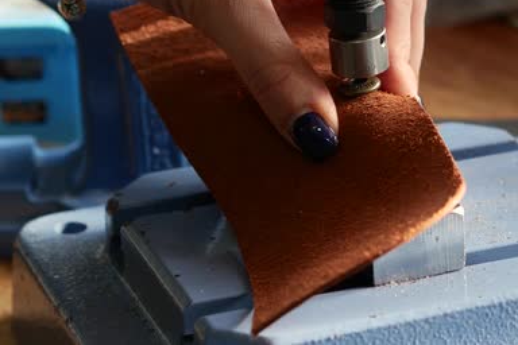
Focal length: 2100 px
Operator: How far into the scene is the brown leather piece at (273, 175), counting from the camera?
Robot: approximately 72.9 centimeters
